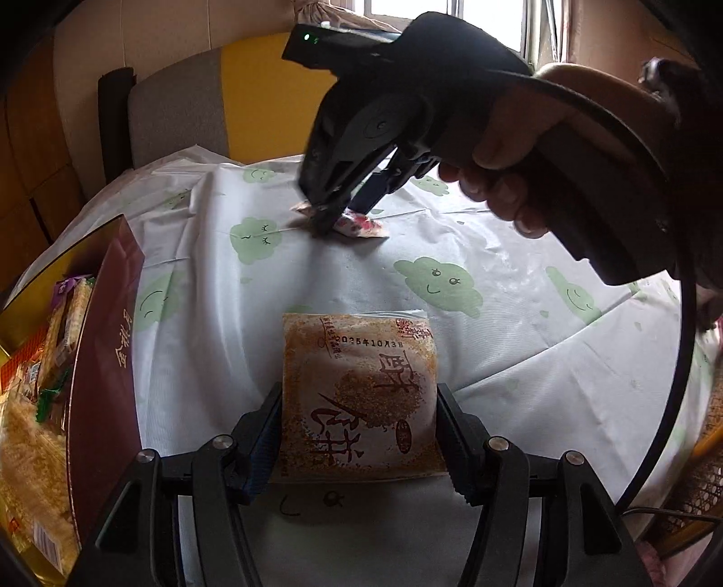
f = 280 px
the spot at <366, 229> vs the spot at <509, 295> nearer camera = The spot at <509, 295>
nearer of the spot at <350, 400> and the spot at <486, 479> = The spot at <486, 479>
range to the spot at <363, 229> = 21.0cm
range the spot at <366, 229> to the spot at <521, 454> = 18.8cm
the spot at <521, 454> z-depth = 6.4cm
the spot at <427, 349> camera range = 11.7cm
est. distance the spot at <486, 479> to the spot at <350, 400> = 5.4cm
